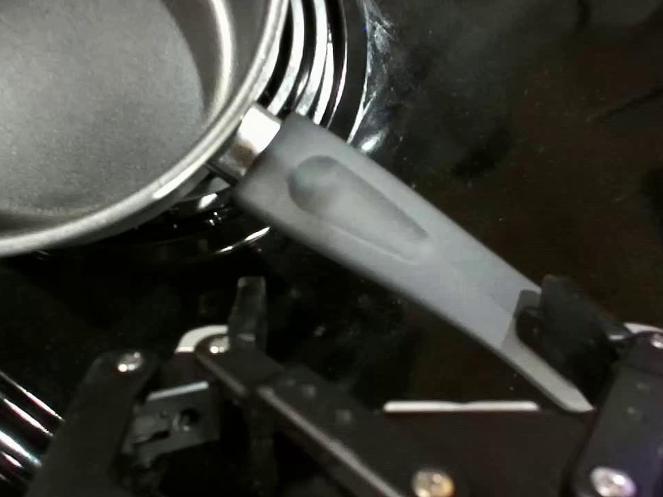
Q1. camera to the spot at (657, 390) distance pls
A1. 9.4 cm

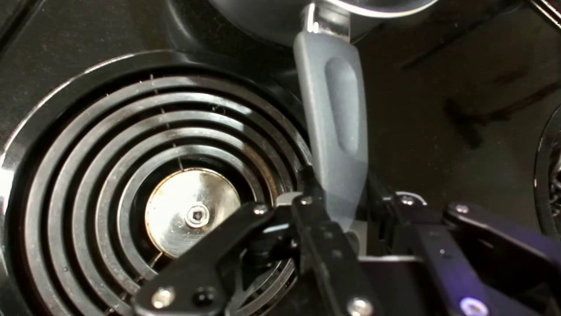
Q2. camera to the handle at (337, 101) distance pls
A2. 16.7 cm

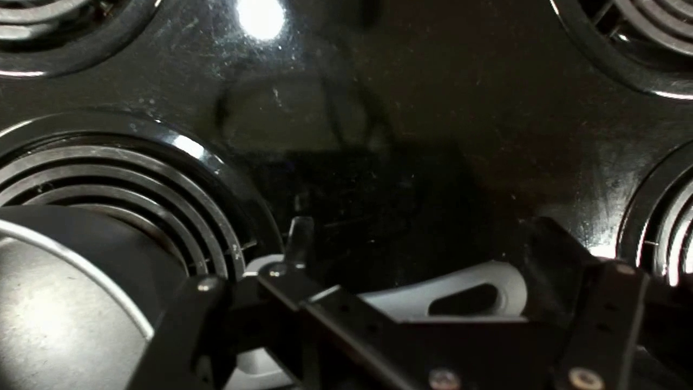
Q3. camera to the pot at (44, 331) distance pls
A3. 24.3 cm

